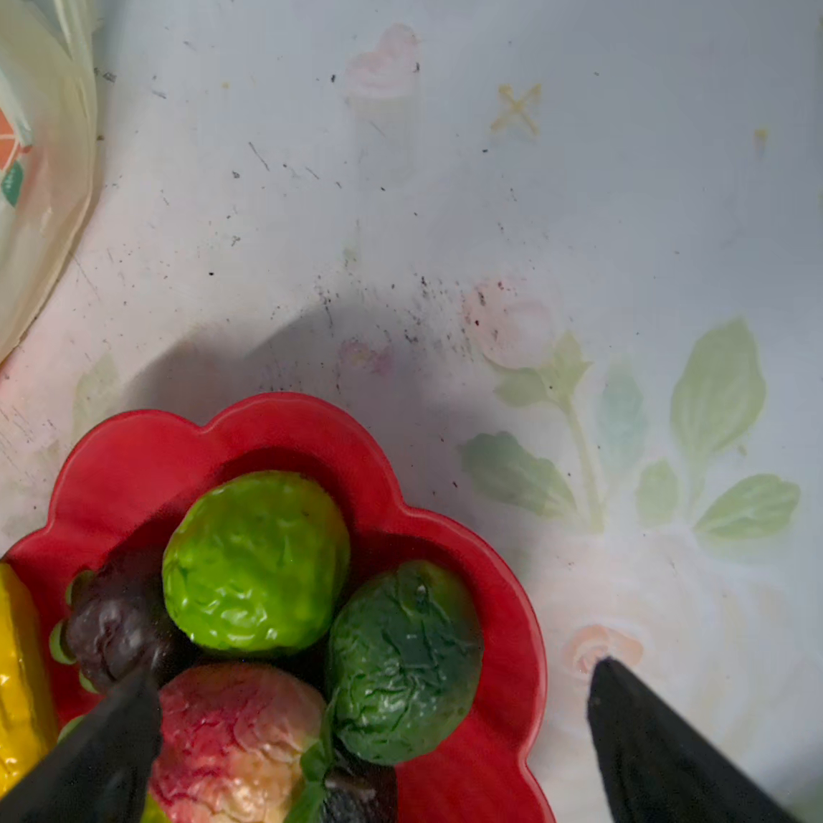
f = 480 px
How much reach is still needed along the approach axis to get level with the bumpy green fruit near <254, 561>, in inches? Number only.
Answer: 2.5
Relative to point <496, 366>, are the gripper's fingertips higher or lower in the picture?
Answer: lower
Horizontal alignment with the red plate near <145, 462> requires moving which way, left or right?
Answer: left
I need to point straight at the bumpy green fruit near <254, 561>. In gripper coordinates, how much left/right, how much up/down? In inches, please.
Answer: left: 1.5, then down: 1.3
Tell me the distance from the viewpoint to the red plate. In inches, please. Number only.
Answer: 8.7
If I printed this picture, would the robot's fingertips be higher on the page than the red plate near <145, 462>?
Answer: no
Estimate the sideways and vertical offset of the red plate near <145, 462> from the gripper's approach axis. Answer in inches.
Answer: left: 4.0, then down: 1.3
